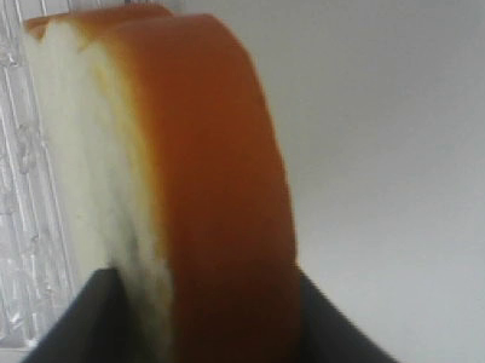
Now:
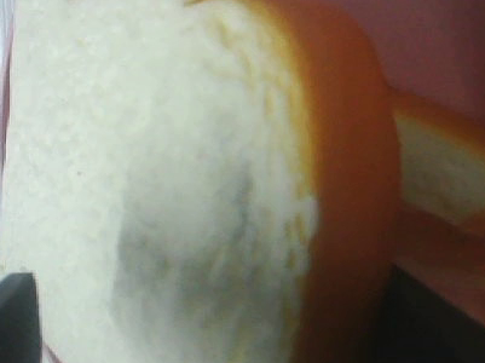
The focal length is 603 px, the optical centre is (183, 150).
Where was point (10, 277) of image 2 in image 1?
on the gripper
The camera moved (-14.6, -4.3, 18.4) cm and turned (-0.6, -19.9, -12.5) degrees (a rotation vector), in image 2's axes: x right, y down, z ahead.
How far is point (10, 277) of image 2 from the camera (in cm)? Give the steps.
In image 1: it moves with the camera, so can't triangulate
Depth ≈ 11.3 cm
